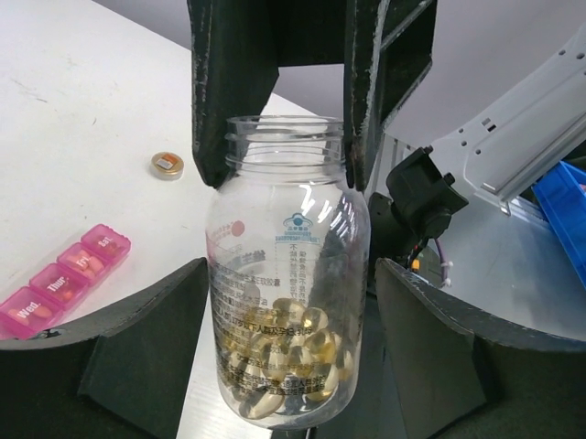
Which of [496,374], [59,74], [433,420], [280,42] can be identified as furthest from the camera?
[59,74]

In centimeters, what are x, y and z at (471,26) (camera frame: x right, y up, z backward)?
(28.6, 32.4, -57.8)

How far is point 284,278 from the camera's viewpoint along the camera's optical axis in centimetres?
9.3

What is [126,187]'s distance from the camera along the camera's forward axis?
420 millimetres

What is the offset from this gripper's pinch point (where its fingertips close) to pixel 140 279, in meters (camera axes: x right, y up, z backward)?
(-0.153, -0.037, -0.207)

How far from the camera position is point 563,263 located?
678 millimetres

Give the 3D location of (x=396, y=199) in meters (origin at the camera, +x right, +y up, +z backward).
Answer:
(0.123, 0.031, -0.434)

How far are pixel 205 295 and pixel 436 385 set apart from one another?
94 mm

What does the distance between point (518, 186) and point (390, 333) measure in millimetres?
726

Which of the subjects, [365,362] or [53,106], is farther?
[53,106]

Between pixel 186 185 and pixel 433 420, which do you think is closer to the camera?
pixel 433 420

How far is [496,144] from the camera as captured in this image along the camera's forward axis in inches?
14.66

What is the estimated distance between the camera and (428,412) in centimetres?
9.2

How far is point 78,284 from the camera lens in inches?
12.16

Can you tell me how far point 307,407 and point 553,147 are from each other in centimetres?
72.5

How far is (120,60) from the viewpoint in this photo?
567 mm

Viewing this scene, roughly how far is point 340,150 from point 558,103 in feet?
1.195

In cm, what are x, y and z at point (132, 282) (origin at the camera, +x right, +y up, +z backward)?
(-16.0, -5.6, -35.1)

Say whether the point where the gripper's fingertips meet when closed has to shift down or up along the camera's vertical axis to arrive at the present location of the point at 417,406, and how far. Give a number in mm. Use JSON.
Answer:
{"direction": "down", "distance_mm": 34}

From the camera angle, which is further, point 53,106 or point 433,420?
point 53,106

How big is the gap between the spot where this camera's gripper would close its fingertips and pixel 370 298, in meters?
0.320

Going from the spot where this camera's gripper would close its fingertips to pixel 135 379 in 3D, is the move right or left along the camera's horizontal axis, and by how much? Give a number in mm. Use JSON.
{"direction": "left", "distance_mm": 36}

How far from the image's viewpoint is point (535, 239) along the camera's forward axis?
69.5 centimetres

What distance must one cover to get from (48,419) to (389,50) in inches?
5.66

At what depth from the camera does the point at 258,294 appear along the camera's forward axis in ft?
0.312

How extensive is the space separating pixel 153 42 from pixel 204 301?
644mm

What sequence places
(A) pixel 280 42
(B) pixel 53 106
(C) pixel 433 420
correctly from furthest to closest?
(B) pixel 53 106, (A) pixel 280 42, (C) pixel 433 420
